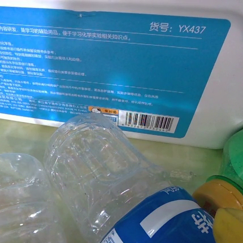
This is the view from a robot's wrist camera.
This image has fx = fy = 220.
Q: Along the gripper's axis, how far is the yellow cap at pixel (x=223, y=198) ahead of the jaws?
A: 2.6 cm
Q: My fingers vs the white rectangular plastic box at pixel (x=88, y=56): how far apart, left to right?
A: 1.0 cm left
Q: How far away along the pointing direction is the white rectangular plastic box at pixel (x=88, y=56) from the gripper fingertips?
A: 8.6 cm
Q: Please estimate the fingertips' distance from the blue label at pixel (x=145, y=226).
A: 2.3 cm
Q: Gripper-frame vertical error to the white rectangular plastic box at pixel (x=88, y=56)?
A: 4.6 cm up
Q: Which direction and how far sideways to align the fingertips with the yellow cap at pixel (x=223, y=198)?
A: 6.9 cm right
